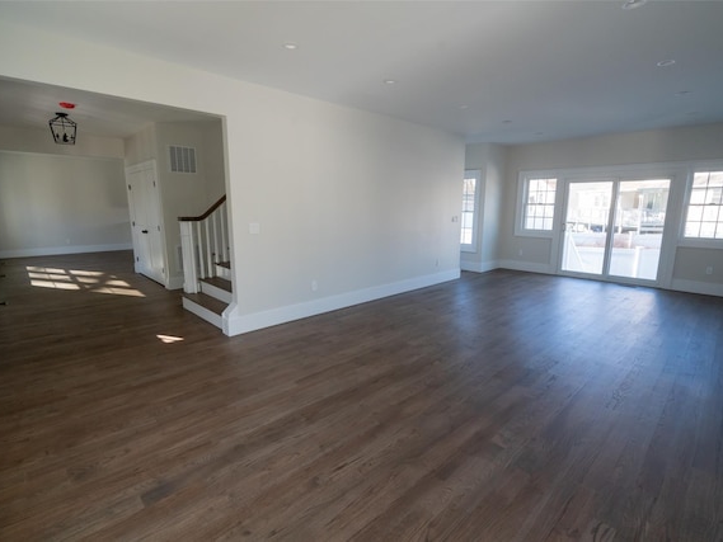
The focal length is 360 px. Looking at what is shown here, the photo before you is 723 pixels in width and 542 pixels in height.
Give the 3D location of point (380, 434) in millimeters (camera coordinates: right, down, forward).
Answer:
(128, 1080, 2353)

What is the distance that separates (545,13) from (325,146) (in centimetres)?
284

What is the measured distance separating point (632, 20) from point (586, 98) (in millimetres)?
1969

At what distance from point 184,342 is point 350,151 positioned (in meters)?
3.14

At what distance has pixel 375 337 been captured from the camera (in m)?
4.07

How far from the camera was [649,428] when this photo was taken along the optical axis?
239 centimetres

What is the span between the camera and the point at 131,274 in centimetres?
732

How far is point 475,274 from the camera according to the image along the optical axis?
7506 mm

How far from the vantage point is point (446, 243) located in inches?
266

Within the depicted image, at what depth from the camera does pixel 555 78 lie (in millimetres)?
3545

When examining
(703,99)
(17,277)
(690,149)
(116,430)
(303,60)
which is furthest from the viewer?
(17,277)

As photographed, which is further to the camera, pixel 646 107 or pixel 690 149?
pixel 690 149

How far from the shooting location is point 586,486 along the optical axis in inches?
75.0

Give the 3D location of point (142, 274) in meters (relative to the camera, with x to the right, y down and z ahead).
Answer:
(-4.36, 0.07, 7.25)

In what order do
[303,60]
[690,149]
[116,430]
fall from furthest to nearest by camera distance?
[690,149], [303,60], [116,430]

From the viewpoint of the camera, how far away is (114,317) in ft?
15.5

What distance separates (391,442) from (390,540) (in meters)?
0.68

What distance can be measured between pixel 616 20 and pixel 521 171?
18.3 feet

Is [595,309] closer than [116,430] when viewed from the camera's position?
No

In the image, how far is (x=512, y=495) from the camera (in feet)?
6.06

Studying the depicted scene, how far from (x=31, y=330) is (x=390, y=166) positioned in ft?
16.5

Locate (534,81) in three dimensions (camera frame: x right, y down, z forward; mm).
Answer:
(1795, -1964, 3660)

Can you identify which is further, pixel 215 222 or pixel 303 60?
pixel 215 222
